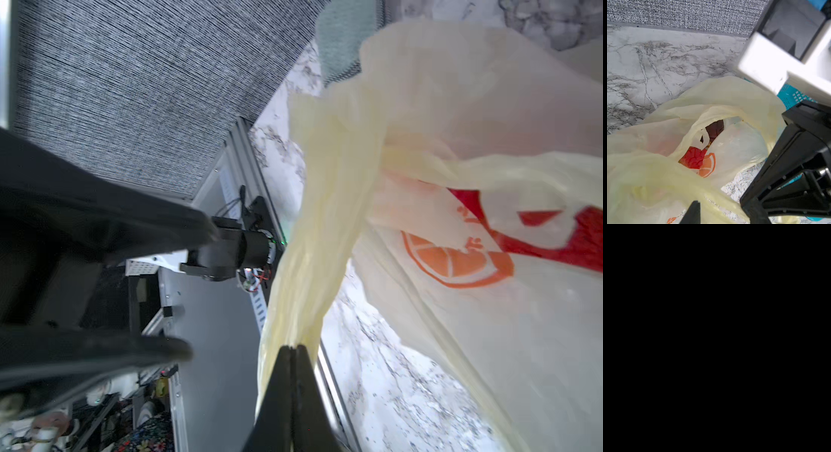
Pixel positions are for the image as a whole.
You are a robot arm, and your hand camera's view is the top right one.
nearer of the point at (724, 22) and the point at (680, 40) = the point at (680, 40)
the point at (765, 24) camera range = 7 centimetres
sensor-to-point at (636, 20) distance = 51 centimetres
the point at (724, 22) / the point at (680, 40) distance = 20 centimetres
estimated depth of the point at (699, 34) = 55 centimetres
